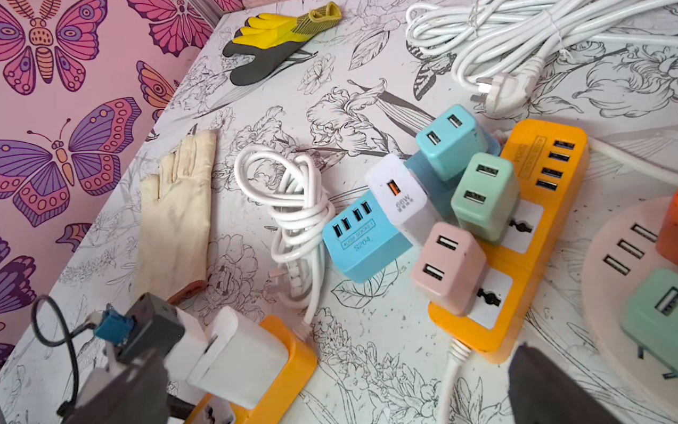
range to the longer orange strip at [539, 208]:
24 centimeters
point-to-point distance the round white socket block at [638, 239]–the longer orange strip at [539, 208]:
5 centimeters
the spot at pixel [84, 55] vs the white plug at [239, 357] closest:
the white plug at [239, 357]
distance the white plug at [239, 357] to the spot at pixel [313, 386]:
9 centimeters
